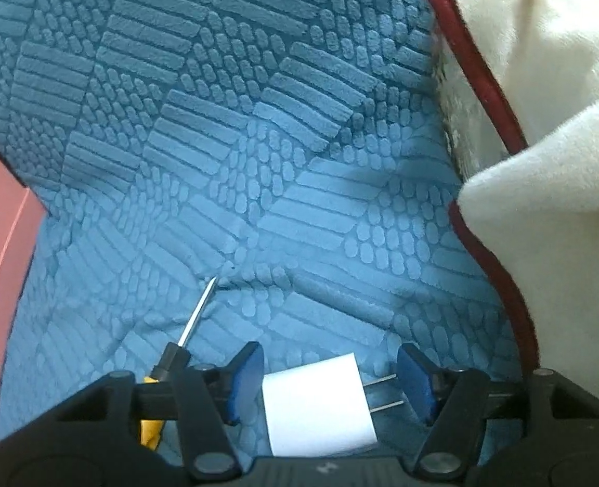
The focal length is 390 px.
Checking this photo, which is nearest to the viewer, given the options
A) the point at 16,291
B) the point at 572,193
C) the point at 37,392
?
the point at 572,193

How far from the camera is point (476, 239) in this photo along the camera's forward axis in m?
0.133

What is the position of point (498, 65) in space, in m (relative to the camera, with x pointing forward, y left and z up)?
(0.137, -0.084, 0.078)

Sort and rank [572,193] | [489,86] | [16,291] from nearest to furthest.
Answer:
[572,193]
[489,86]
[16,291]

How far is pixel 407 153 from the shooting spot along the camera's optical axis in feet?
0.825

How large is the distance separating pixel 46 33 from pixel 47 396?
252 millimetres

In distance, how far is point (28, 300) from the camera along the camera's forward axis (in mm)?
264

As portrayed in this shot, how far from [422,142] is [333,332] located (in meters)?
0.143

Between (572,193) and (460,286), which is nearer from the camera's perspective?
(572,193)

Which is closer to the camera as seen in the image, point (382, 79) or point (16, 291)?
point (382, 79)

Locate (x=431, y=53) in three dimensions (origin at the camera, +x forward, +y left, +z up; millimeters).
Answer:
(223, -85, 128)

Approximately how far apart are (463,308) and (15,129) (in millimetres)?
357

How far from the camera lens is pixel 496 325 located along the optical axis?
0.573 ft

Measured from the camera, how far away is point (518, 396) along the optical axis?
0.077 m

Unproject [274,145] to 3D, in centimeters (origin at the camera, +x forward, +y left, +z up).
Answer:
(26.8, 1.8, 6.9)

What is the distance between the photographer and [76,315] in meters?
0.239

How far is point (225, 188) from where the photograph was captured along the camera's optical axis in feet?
0.875

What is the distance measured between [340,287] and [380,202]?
0.065 meters

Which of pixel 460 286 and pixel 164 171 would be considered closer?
pixel 460 286

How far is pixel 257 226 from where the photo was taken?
0.248 metres

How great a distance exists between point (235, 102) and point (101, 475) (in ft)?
0.819

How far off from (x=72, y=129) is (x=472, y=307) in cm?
31.0

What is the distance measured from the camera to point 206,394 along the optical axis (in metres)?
0.082
